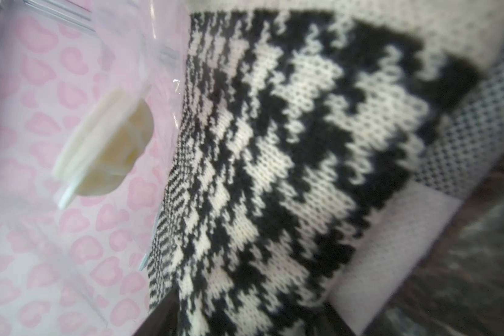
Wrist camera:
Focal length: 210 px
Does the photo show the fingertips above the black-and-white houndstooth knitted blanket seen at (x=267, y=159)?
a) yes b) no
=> b
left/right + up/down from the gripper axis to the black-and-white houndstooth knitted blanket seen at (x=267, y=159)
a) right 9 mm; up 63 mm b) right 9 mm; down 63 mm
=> a
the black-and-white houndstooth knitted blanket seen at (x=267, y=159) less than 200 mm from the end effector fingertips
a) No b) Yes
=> b
